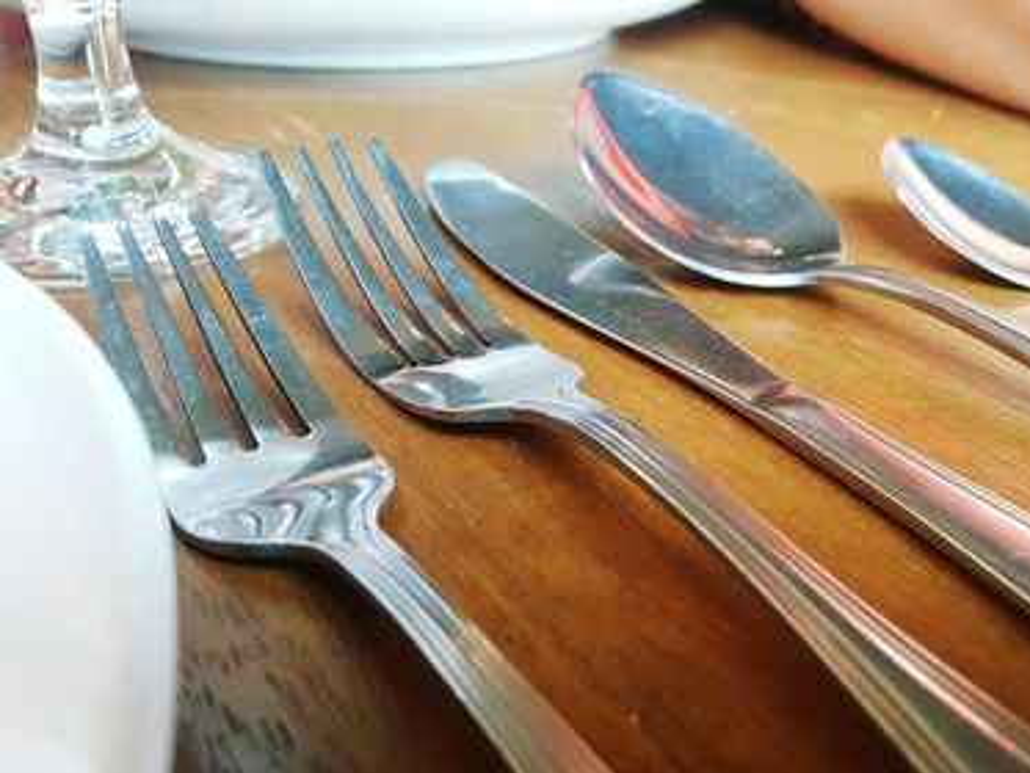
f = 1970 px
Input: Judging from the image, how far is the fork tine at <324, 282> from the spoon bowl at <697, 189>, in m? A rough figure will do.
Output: Approx. 0.09 metres.
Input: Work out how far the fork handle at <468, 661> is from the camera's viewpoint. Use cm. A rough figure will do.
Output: Approx. 24 centimetres.
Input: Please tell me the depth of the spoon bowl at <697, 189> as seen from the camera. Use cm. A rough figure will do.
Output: Approx. 40 centimetres.
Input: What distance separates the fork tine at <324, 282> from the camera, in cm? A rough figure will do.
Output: Approx. 35 centimetres.
